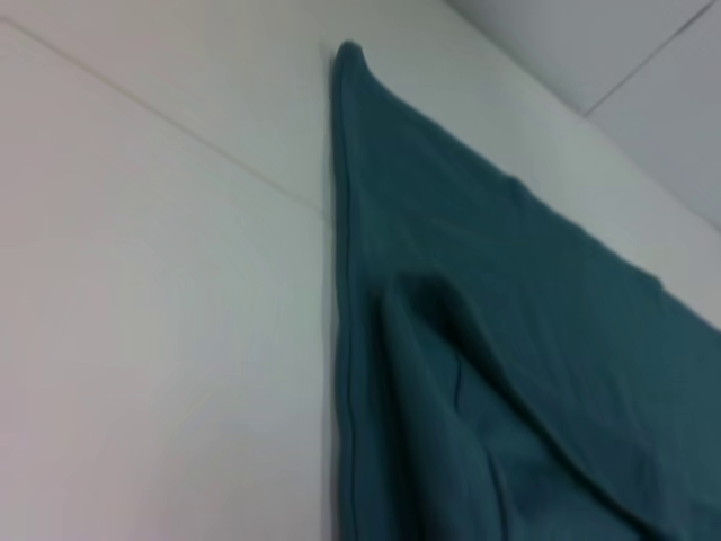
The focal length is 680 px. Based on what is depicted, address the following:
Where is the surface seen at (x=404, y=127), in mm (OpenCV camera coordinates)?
(36, -103, 483)

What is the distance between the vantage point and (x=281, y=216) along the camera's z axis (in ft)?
1.04

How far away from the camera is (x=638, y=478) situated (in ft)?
1.25

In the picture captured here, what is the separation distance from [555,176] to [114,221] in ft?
1.69

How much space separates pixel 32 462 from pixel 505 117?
1.953ft

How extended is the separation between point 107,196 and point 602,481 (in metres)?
0.27

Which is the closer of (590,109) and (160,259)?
(160,259)

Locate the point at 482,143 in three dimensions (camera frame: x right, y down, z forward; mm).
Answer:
(110, -111, 582)

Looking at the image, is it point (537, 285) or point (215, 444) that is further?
point (537, 285)

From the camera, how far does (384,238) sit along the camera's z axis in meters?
0.36

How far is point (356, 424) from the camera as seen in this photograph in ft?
0.84

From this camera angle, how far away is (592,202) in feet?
2.28

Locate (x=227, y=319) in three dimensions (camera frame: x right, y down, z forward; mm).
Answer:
(-46, 16, 252)

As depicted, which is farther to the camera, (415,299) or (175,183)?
(415,299)

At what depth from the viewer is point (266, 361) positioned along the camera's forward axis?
0.828 ft

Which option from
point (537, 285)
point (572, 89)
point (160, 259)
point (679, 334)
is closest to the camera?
point (160, 259)

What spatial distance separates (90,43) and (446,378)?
0.707 ft

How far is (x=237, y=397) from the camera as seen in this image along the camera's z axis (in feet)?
0.76

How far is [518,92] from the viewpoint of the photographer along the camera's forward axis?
0.79 m

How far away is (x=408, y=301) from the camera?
0.33 m

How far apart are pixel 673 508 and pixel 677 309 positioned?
1.007 feet

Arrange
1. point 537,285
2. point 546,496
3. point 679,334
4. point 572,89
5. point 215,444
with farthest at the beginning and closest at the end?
point 572,89, point 679,334, point 537,285, point 546,496, point 215,444

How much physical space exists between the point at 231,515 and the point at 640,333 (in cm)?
42.3
